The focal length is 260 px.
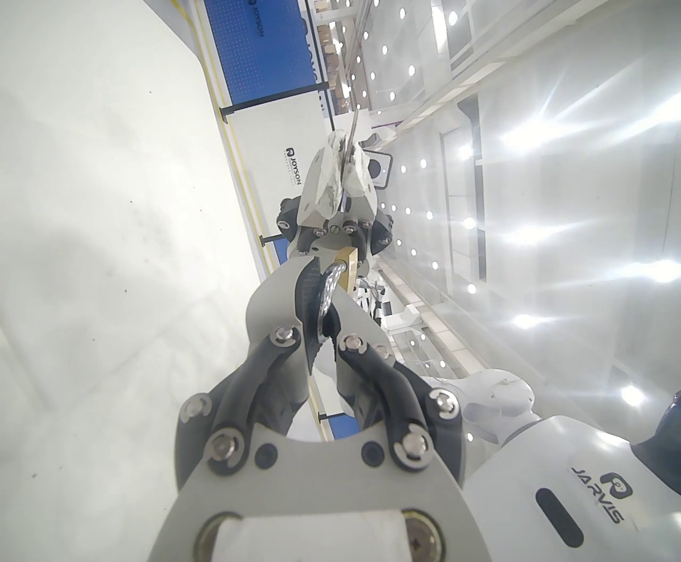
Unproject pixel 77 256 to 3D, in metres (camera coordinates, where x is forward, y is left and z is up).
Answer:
(0.191, 0.202, 0.019)

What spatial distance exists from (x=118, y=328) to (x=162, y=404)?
0.095 metres

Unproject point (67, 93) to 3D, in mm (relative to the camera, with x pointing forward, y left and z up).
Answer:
(196, 229, 164)

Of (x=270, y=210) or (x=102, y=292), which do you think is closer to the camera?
(x=102, y=292)

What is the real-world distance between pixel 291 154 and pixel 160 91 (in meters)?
2.723

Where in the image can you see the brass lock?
(349, 263)

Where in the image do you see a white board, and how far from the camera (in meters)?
(297, 160), 2.847 meters

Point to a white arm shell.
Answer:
[595,488]

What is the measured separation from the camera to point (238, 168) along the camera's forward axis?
2877 mm

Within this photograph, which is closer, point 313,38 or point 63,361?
point 63,361

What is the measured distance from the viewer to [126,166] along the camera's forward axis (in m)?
0.263

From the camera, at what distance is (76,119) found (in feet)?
0.673

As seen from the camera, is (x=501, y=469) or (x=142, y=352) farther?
(x=501, y=469)

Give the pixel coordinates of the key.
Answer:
(349, 142)

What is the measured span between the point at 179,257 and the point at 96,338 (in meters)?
0.162

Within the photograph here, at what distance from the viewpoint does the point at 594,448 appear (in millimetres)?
317

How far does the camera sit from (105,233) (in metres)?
0.222

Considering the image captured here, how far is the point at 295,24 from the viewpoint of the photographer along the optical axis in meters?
2.400

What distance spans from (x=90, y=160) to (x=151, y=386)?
0.220 metres

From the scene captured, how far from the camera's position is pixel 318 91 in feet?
8.617

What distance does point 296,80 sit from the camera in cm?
258.0
